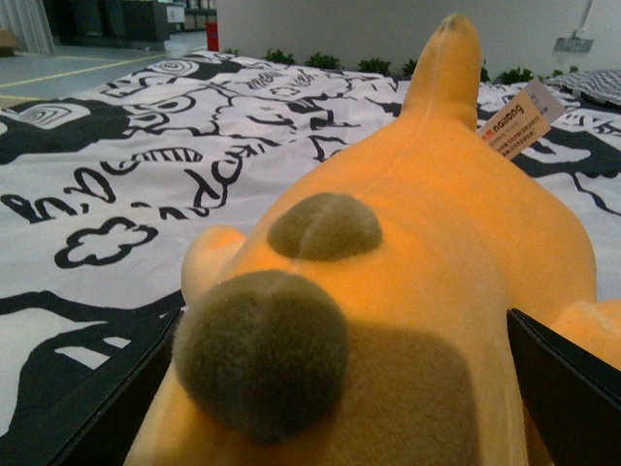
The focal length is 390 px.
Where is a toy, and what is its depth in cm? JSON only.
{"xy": [408, 282], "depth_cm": 7.6}
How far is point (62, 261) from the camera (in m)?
0.26
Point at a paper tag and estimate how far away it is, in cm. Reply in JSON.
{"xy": [519, 117], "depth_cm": 18.5}
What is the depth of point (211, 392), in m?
0.06
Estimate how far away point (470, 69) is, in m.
0.18
